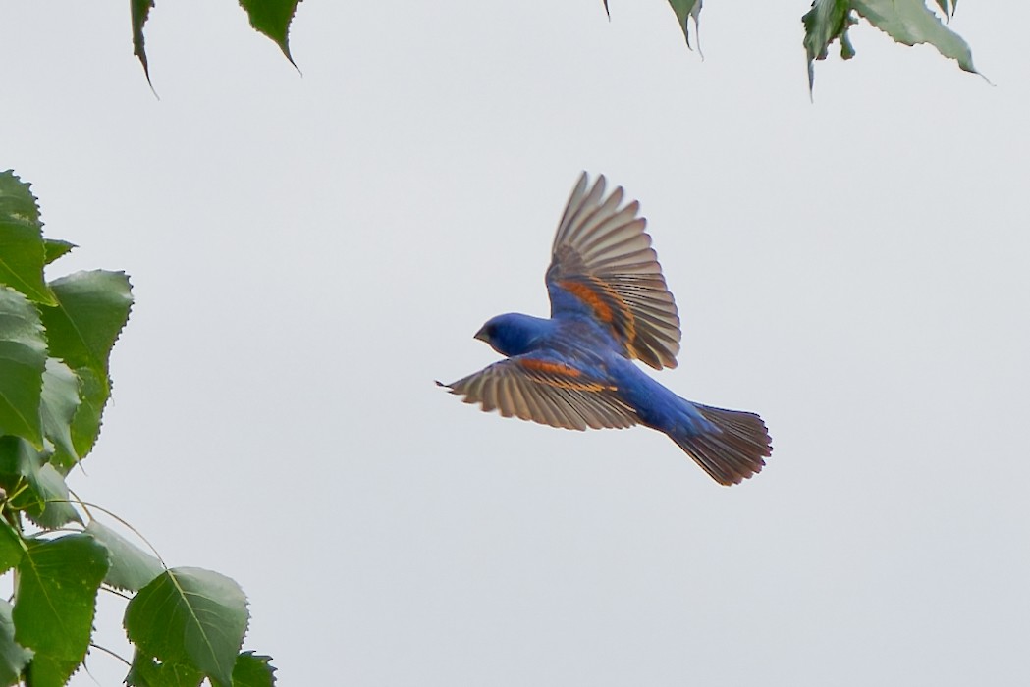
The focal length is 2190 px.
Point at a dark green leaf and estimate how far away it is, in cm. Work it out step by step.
Position in the image: (87, 342)
Opposite edges: (81, 457), (91, 272)
Span in pixels = √((91 - 81)² + (457 - 272)²) = 185 px
True span ≈ 7.8 cm
Depth = focal length × true span / span in pixels = 2190 × 7.8 / 185 = 92.3 cm
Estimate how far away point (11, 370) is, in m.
0.82
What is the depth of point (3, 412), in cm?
81.2
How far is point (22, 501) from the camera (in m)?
0.91
